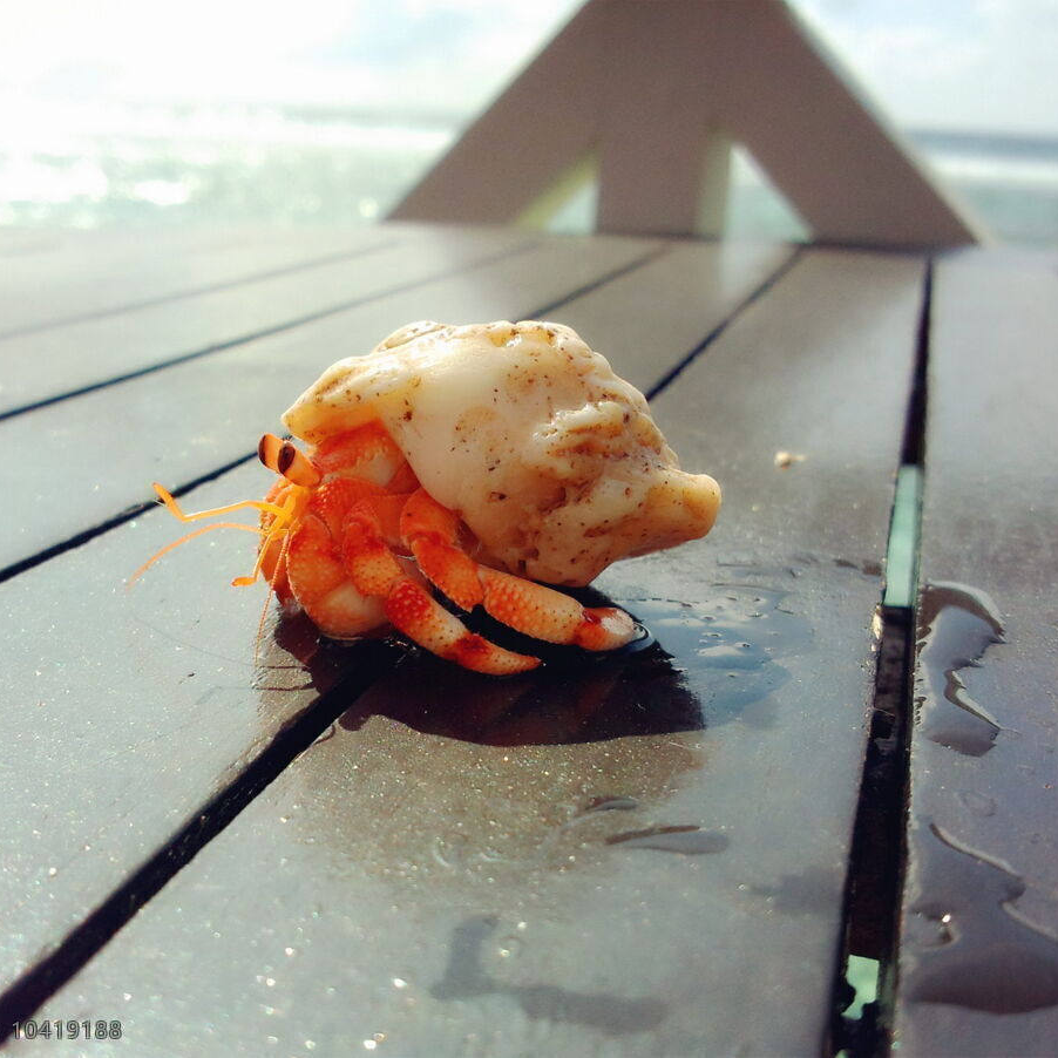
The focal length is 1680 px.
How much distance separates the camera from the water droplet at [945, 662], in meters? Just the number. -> 0.166
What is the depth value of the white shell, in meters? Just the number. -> 0.165
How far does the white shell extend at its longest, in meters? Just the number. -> 0.041
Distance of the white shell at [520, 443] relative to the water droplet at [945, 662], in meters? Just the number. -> 0.047
